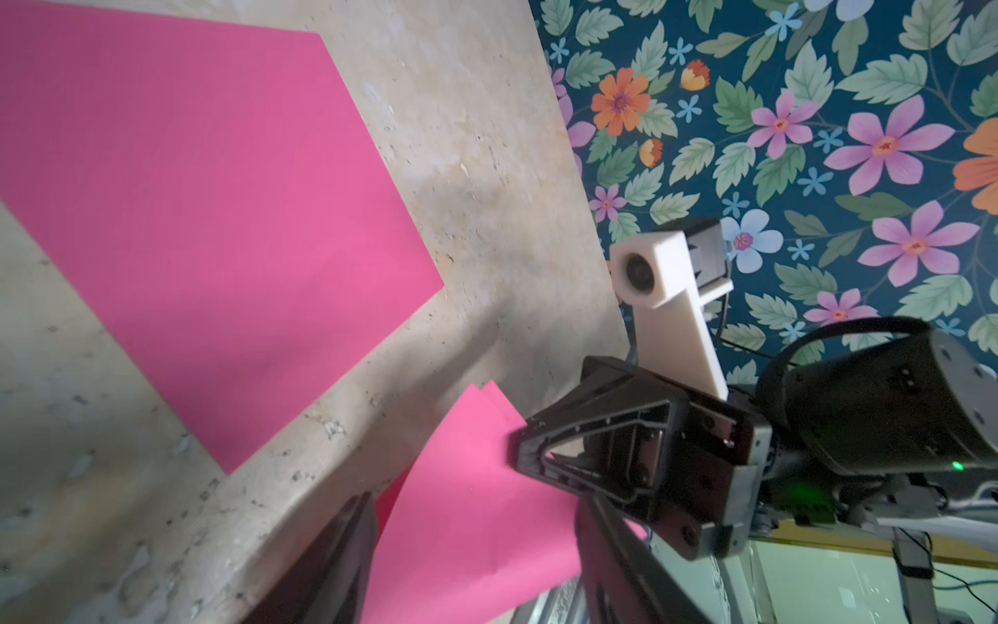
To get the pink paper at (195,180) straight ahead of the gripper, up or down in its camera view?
Up
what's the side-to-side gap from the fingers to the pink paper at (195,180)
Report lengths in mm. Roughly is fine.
106mm left
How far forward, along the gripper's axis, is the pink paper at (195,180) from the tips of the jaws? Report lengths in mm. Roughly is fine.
74mm
